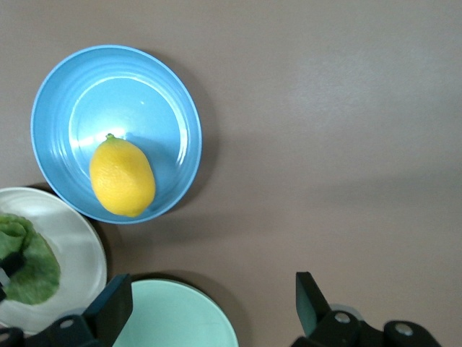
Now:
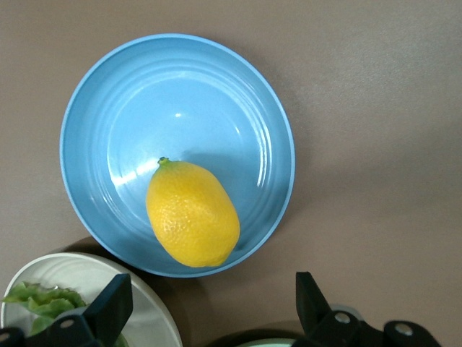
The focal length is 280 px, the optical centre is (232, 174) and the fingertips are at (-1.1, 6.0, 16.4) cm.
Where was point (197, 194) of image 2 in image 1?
[125, 164]
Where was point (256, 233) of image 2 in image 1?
[167, 200]
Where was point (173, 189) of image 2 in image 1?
[110, 157]
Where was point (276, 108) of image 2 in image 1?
[194, 117]
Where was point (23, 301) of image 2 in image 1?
out of view
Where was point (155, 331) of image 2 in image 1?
[88, 252]
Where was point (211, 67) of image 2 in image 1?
[158, 77]
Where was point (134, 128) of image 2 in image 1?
[94, 106]
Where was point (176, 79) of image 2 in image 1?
[131, 79]
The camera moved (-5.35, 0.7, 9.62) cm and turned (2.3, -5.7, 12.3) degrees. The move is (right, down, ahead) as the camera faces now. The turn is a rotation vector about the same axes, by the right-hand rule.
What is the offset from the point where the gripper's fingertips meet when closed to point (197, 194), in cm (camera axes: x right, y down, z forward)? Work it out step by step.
Same point in image 1: (125, 164)
Lens distortion: small
Without the rotation = (125, 164) rotated by (-2.3, 5.7, -12.3) degrees = (157, 195)
Parallax in x = 157 - 197 = -40 px
Pixels from centre = 157 - 232 = -75 px
Depth = (focal length × move right - pixels from centre × move ahead) / parallax = (280 × (-5.35) - (-75) × 9.62) / (-40) = (-1498 - (-721.5)) / (-40) = -776.5 / (-40) = 19.4 cm
Right of the camera = (x - centre x) × depth / focal length = (197 - 232) × 19.4 / 280 = -2.4 cm
Down from the camera = (y - centre y) × depth / focal length = (194 - 174) × 19.4 / 280 = 1.4 cm
From the fingertips = (right, down, depth) - fingertips = (-2.4, 1.4, 19.4) - (-1.1, 6.0, 16.4) = (-1.3, -4.6, 3.0) cm
Between the fingers? no
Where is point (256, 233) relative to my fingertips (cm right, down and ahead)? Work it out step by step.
Same point in image 1: (167, 200)
Lens distortion: small
Without the rotation = (167, 200) rotated by (-2.3, 5.7, -12.3) degrees = (203, 221)
Parallax in x = 203 - 256 = -53 px
Pixels from centre = 203 - 232 = -29 px
Depth = (focal length × move right - pixels from centre × move ahead) / parallax = (280 × (-5.35) - (-29) × 9.62) / (-53) = (-1498 - (-278.98)) / (-53) = -1219.02 / (-53) = 23.0 cm
Right of the camera = (x - centre x) × depth / focal length = (256 - 232) × 23.0 / 280 = 2.0 cm
Down from the camera = (y - centre y) × depth / focal length = (233 - 174) × 23.0 / 280 = 4.8 cm
From the fingertips = (right, down, depth) - fingertips = (2.0, 4.8, 23.0) - (-1.1, 6.0, 16.4) = (3.1, -1.2, 6.6) cm
Between the fingers? no
